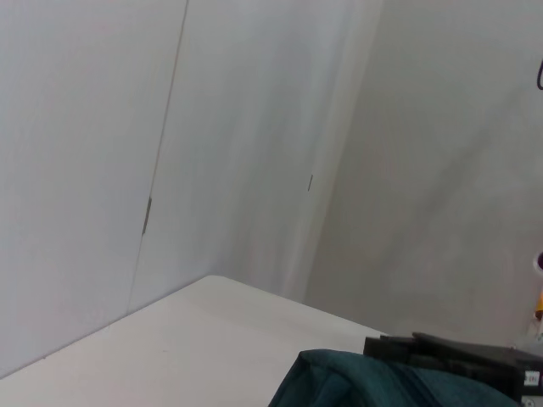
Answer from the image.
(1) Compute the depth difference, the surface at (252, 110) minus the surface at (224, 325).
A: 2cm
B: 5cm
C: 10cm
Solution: C
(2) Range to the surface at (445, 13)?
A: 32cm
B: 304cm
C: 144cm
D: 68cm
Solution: C
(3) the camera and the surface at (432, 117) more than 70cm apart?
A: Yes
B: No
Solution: A
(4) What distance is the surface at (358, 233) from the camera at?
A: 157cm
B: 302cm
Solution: A
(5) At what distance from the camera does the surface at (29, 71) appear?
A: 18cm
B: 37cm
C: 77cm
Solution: B
